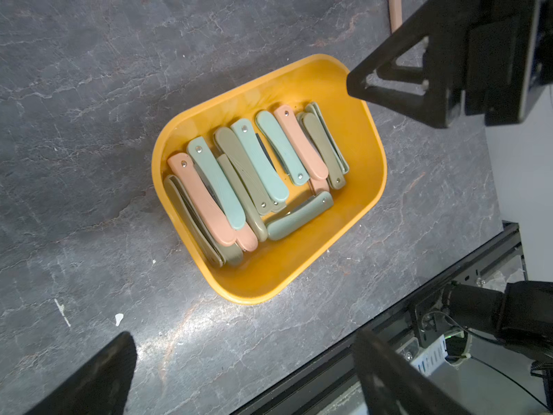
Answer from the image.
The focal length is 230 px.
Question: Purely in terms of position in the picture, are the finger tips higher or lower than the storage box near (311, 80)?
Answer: lower

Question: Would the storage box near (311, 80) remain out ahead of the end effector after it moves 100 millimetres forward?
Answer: yes

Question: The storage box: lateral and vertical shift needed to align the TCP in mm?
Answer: 81 to the right, 93 up

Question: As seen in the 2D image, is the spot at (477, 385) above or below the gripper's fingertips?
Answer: below

